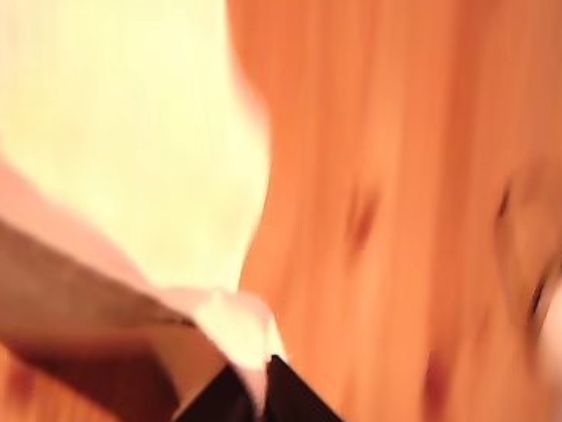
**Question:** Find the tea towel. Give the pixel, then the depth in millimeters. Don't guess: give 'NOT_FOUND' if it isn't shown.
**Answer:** 81,85, 269 mm

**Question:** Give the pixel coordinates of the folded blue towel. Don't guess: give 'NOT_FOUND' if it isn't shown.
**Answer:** NOT_FOUND

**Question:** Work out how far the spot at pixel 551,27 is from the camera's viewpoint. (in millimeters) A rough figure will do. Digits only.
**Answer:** 577

